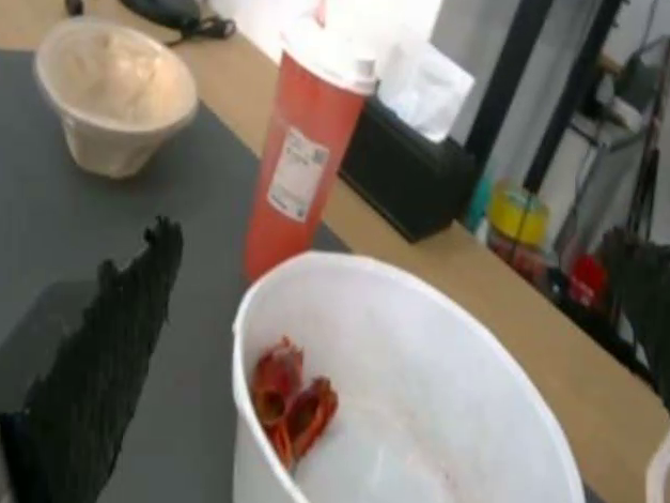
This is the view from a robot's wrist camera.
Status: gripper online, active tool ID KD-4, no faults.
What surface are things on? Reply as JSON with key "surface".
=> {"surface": "wooden table with a dark grey mat"}
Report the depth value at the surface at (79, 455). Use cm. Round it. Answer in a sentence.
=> The camera sees the surface at (79, 455) at a depth of 8 cm.
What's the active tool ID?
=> The active tool ID is KD-4.
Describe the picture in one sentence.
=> A large white container with a few dark red objects inside sits on a table near a red bottle, a tissue box and a smaller pale bowl.
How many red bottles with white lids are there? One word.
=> One
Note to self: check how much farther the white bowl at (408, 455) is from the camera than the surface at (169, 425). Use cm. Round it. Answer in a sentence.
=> Measured from the camera, the white bowl at (408, 455) sits behind the surface at (169, 425) by 6 cm.
